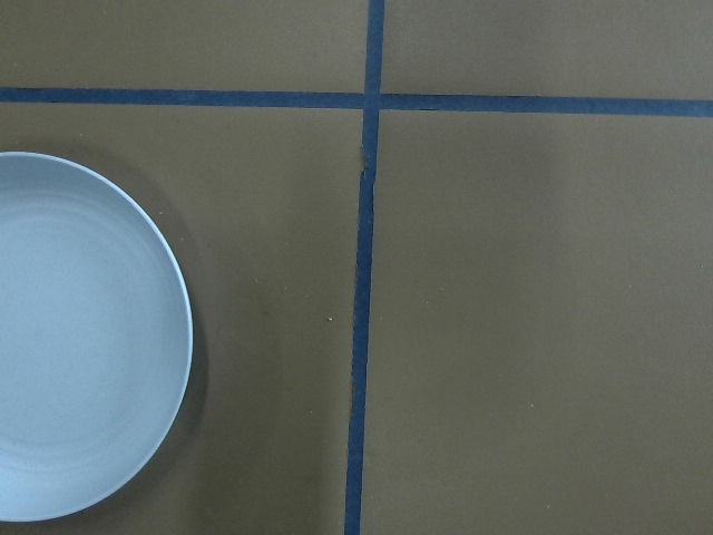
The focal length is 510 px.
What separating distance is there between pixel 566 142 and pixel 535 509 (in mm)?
234

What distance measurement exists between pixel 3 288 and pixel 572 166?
1.242 ft

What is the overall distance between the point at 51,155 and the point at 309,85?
0.590 feet

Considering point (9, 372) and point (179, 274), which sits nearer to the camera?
point (179, 274)

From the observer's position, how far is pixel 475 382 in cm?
32.9

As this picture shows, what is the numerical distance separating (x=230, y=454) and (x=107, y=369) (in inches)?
3.84

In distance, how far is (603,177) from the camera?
323mm

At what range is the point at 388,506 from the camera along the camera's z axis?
332 millimetres

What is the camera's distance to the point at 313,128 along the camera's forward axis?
334 mm

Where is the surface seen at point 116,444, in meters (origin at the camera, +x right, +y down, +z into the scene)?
(-0.155, 0.114, 0.330)

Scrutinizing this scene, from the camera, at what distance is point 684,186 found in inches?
12.62

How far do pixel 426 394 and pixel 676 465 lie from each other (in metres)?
0.162

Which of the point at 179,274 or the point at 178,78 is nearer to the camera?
the point at 179,274

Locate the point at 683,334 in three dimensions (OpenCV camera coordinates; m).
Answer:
(0.203, 0.043, 0.321)

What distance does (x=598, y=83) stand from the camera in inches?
12.72

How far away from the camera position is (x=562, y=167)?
32.5 cm

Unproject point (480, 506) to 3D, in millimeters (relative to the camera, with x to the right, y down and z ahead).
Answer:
(78, 154, 329)

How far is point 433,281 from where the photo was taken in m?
0.330

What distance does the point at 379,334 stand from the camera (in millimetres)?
332

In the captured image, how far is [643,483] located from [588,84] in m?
0.253
